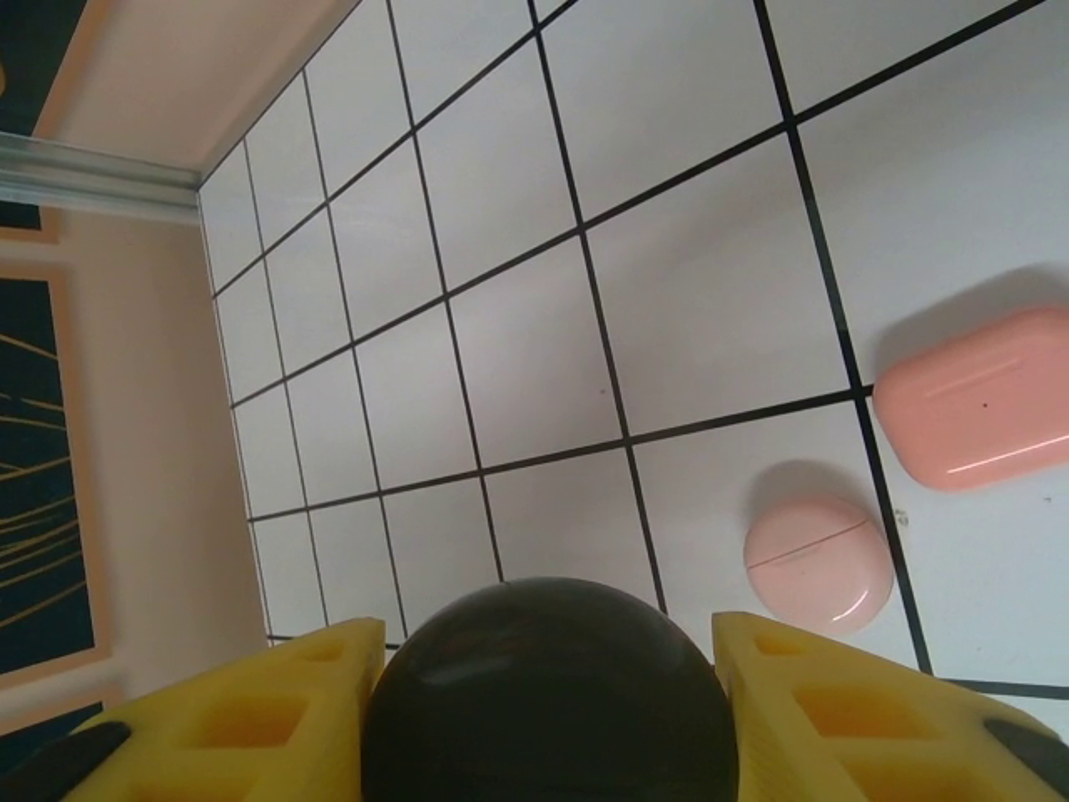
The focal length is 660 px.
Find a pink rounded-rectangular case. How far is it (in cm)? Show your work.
Location: (972, 401)
Edges: (965, 335), (1004, 480)
Size in pixels = √((1004 − 965)² + (480 − 335)²) = 150 px
True size ≈ 4.4 cm
Distance = focal length × true size / size in pixels = 660 × 4.4 / 150 = 19.4 cm
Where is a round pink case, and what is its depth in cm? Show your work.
Location: (817, 562)
Edges: (751, 583), (888, 548)
Size in pixels = √((888 − 751)² + (583 − 548)²) = 141 px
True size ≈ 4.7 cm
Distance = focal length × true size / size in pixels = 660 × 4.7 / 141 = 22.0 cm
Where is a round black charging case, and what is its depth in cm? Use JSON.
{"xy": [553, 704], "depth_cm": 7.7}
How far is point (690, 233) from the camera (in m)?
0.267
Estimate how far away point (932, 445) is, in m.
0.197
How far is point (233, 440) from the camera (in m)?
0.579
